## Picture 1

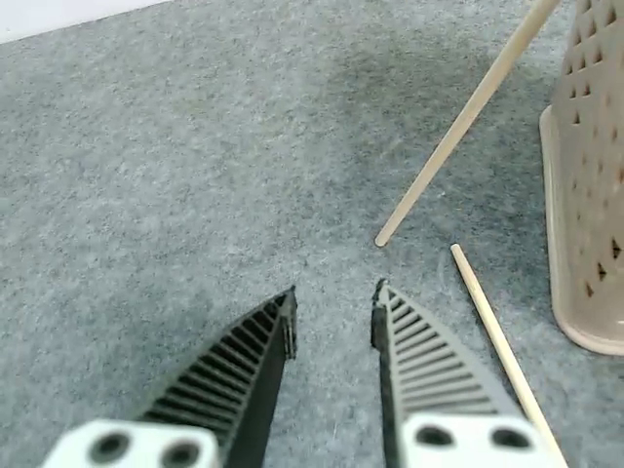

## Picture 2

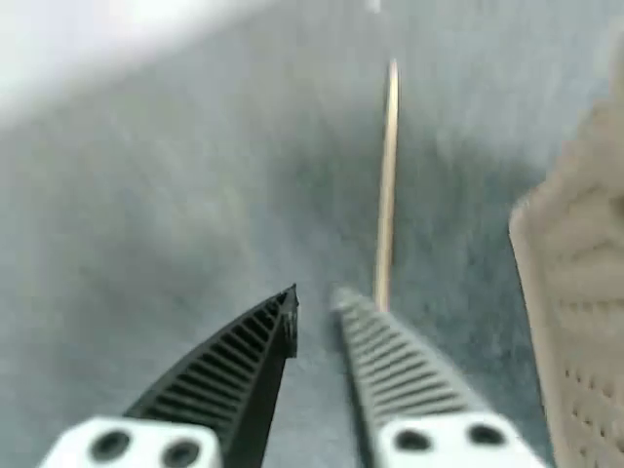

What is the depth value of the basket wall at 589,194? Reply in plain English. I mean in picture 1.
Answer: The camera is separated from the basket wall at 589,194 by 0.161 meters.
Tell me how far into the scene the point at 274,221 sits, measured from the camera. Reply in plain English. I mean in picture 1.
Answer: From where the picture was taken, the point at 274,221 is about 0.246 meters away.
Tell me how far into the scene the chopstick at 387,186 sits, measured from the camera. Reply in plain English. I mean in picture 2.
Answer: The camera sees the chopstick at 387,186 at a depth of 0.237 meters.
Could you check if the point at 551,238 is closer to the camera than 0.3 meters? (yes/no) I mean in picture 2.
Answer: yes
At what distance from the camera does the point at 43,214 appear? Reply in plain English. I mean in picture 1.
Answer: From where the picture was taken, the point at 43,214 is about 0.295 meters away.
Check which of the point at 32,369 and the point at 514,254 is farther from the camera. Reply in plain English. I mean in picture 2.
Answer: Of the point at 32,369 and the point at 514,254, the more remote from the camera is the point at 32,369.
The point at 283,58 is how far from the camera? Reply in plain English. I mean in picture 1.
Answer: Seen from the camera, the point at 283,58 lies at a depth of 0.322 meters.
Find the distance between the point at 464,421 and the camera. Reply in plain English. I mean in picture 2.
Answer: The point at 464,421 has a depth from the camera of 0.077 meters.
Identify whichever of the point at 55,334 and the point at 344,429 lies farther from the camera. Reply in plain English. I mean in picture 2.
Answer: Ranking the point at 55,334 and the point at 344,429 by depth, the farther comes out as the point at 55,334.
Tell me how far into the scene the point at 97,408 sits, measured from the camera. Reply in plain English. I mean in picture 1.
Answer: The distance between the lens and the point at 97,408 is 0.214 meters.
